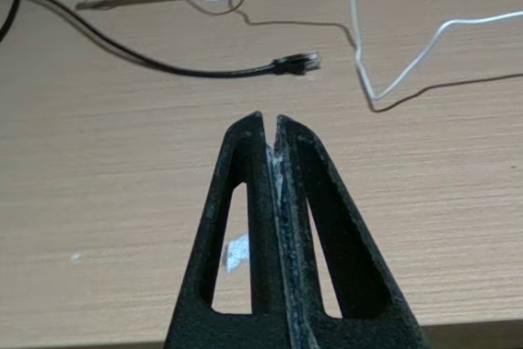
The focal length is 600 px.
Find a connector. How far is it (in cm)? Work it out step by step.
Pixel: (296, 63)
Edges: (272, 67), (319, 62)
Apparent size = sqrt((319 - 272)^2 + (67 - 62)^2) = 47 px
Physical size ≈ 4.0 cm
Depth = focal length * physical size / apparent size = 600 * 4.0 / 47 = 51.1 cm
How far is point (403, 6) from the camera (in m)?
0.546
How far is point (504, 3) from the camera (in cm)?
54.1
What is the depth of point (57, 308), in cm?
36.4
